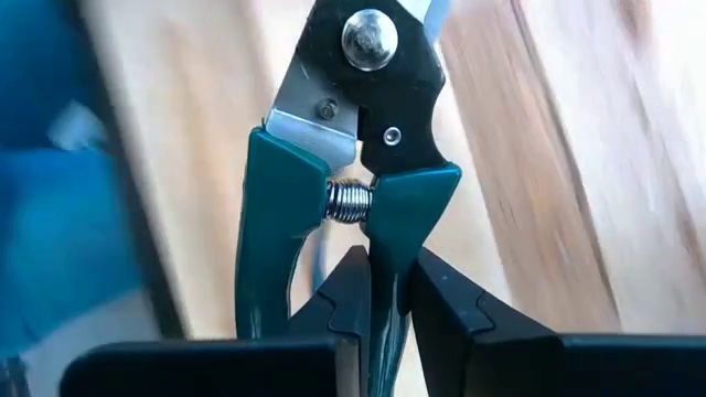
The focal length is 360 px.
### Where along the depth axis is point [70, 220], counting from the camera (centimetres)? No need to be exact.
around 22 centimetres

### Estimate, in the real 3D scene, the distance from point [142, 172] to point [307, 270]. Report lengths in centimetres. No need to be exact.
around 12 centimetres

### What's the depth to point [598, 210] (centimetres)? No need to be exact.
around 16 centimetres

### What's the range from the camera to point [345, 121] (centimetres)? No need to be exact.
around 9 centimetres

